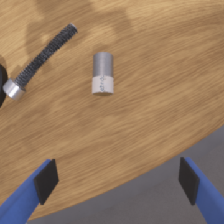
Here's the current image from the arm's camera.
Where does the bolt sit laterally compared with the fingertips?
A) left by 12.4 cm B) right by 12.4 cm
A) left by 12.4 cm
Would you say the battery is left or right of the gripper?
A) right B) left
B) left
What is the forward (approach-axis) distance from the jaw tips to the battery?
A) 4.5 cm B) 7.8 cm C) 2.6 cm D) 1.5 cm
B) 7.8 cm
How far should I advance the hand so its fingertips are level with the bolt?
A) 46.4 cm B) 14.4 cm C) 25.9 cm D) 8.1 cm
D) 8.1 cm
